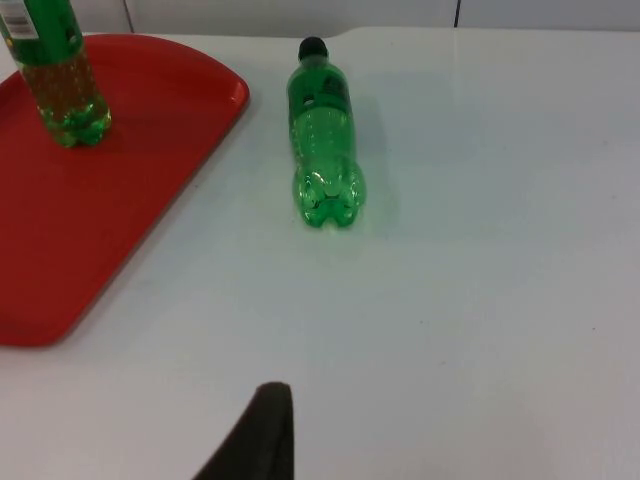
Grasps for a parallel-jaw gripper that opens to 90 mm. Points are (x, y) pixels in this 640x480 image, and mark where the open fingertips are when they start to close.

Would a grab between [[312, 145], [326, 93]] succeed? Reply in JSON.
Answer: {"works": false, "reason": "too_narrow"}

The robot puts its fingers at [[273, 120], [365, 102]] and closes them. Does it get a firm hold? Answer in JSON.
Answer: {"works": true}

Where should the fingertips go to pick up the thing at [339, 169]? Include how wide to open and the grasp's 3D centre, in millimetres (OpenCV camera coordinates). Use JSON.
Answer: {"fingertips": [[278, 121], [361, 114]], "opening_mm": 77, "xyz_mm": [1, -128, 562]}

